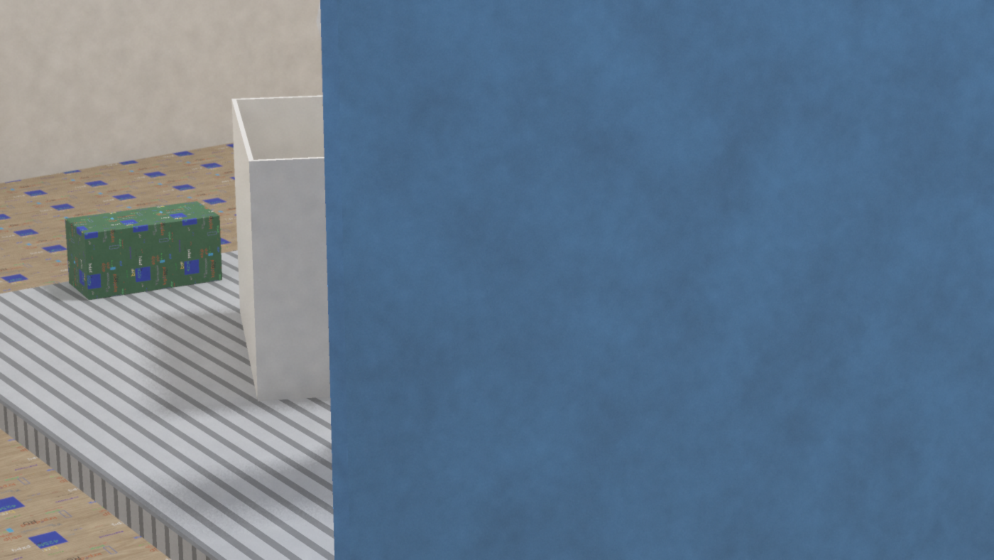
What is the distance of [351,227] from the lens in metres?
1.247

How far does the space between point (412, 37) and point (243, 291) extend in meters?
0.766

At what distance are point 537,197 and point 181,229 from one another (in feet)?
2.892

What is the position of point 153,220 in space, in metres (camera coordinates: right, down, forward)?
(-0.359, -0.062, 2.128)

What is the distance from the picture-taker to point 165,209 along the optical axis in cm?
217.1

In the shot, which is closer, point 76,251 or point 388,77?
point 388,77

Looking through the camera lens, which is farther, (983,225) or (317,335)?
(317,335)

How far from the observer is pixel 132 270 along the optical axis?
2117mm

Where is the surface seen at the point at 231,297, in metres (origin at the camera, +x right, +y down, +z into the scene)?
(-0.275, 0.018, 2.113)

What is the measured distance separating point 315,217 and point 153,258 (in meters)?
0.399

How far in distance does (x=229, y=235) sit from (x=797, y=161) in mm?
3660

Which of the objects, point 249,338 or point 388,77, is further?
point 249,338

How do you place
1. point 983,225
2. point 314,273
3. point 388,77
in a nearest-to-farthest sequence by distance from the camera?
point 388,77, point 983,225, point 314,273

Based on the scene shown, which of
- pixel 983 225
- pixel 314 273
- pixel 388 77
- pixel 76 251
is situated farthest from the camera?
pixel 76 251

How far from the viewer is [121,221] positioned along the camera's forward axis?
2.125m

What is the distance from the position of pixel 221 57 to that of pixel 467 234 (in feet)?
15.328

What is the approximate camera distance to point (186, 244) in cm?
213.9

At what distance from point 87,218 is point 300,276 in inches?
16.99

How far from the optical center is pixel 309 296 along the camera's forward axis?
180.1 cm

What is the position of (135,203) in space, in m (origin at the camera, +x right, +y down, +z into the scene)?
(-0.939, -0.198, 5.301)

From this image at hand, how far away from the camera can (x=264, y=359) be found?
5.939 feet

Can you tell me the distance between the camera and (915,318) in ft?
5.154

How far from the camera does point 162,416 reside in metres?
1.783
